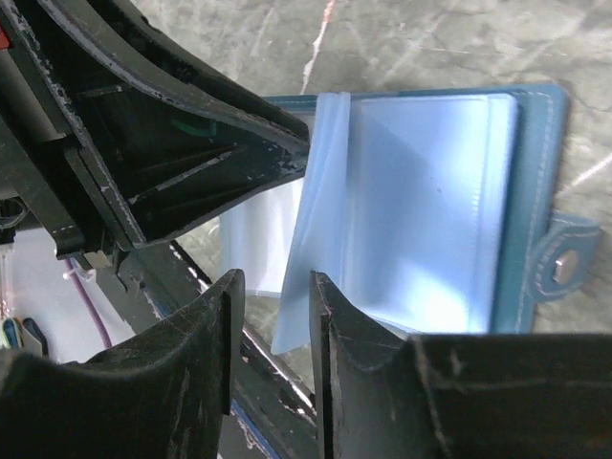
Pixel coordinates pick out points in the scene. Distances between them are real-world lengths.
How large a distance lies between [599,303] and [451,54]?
3.99 inches

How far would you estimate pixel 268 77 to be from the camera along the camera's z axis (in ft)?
0.727

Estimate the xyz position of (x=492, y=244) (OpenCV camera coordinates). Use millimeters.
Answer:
(66, 5, 148)

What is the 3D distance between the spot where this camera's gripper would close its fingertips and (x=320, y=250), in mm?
26

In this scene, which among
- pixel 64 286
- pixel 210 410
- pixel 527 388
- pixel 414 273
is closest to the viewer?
pixel 527 388

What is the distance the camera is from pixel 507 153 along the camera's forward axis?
140mm

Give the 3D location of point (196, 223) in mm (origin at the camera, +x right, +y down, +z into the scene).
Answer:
(-45, -3, 167)

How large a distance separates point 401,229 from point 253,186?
0.209 feet

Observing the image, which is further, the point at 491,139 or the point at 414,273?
the point at 414,273

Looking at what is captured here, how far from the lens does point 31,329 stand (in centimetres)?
63.1

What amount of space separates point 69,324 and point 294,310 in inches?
18.94

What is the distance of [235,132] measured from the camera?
15.5 centimetres

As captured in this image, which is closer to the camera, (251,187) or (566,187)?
(566,187)

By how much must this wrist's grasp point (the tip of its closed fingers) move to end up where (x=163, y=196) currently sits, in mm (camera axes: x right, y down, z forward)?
(-45, -31, 10)

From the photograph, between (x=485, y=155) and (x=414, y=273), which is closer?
(x=485, y=155)

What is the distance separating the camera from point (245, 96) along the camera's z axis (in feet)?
0.549

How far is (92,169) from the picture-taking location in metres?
0.133

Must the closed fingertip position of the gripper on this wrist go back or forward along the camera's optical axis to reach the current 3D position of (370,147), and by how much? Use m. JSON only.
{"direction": "forward", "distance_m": 0.028}

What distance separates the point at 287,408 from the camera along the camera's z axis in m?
0.258

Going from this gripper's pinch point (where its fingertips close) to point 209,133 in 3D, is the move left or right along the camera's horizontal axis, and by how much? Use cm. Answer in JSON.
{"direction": "left", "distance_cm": 2.5}

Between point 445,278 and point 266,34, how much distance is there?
0.501ft

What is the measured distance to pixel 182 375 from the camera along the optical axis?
68mm

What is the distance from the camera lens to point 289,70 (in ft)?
0.693

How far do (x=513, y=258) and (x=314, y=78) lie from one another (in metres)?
0.121

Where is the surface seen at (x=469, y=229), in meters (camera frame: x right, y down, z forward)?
(0.060, 0.000, 0.154)

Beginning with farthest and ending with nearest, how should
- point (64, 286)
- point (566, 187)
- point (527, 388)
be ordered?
point (64, 286) > point (566, 187) > point (527, 388)
